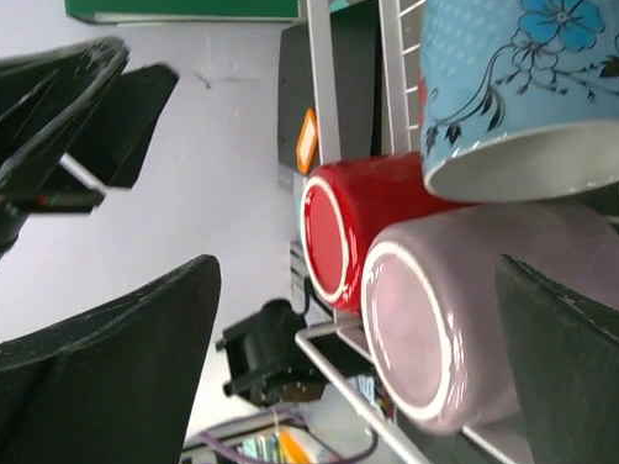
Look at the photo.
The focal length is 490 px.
**Question:** Suppose the planner mirrors the frame horizontally. Which side, left or right, holds the mauve mug at 430,299?
1: left 2: right
**Answer:** 1

**Question:** If a curtain were drawn across the photo starting from the right edge, would the mauve mug at 430,299 be hidden before the centre is?
1: yes 2: no
**Answer:** 1

